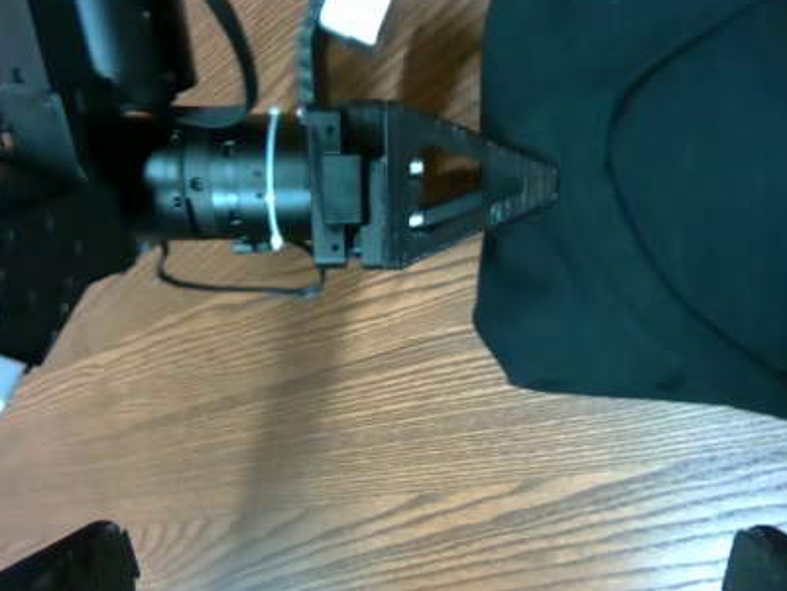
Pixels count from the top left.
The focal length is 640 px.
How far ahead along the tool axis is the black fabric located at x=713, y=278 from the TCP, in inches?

7.3 inches

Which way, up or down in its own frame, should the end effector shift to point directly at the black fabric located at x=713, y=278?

down

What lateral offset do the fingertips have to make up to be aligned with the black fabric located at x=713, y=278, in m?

0.121 meters to the right

